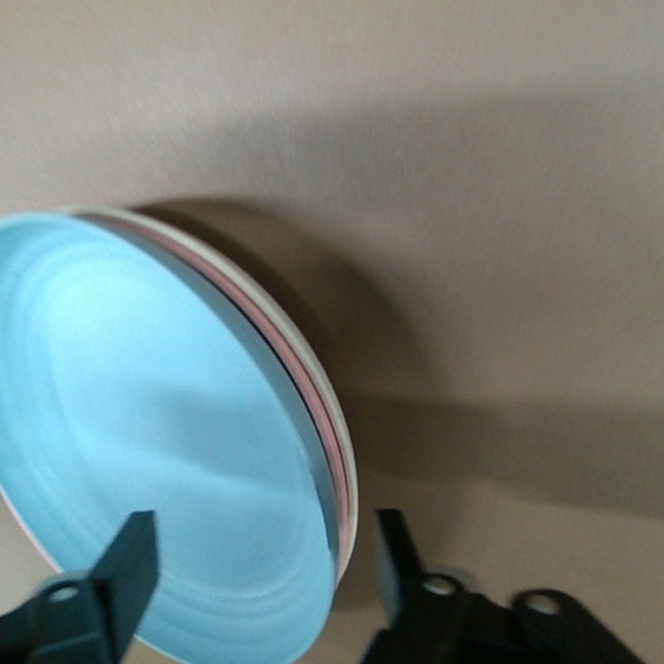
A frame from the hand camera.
Project the fingertip-to-light blue plate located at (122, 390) vector onto the approach axis: how long is it?
(1) 2 cm
(2) 11 cm
(3) 3 cm
(4) 6 cm
4
Looking at the image, does the light blue plate sit to the right of the end effector?
(1) No
(2) Yes
1
In the gripper's frame of reference, is the light blue plate up or down from the jaws' axis, and how much?
(1) up by 3 cm
(2) down by 3 cm
1
